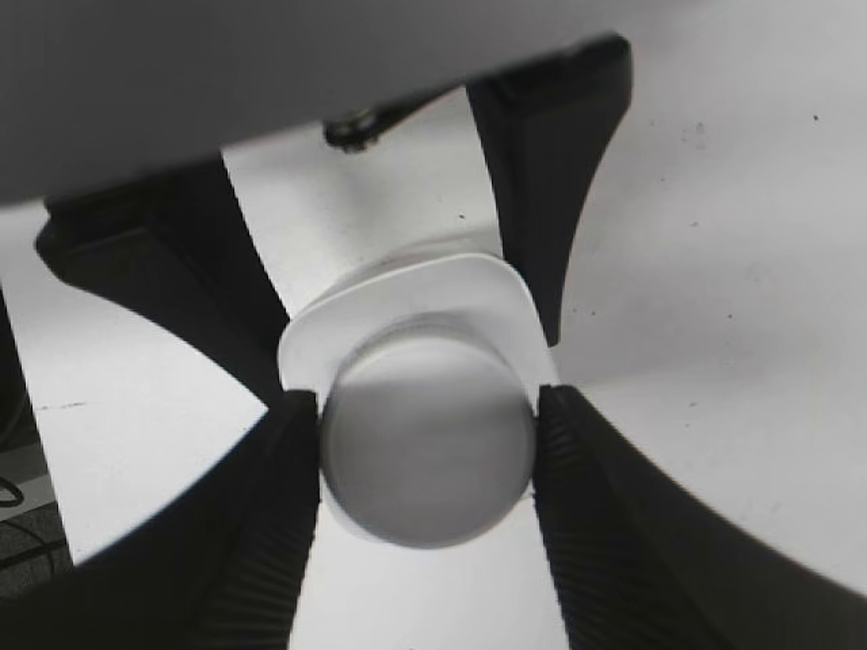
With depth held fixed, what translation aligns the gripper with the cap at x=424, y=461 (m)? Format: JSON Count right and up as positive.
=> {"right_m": -0.001, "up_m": -0.002}
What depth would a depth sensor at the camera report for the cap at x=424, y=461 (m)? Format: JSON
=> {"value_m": 0.118}
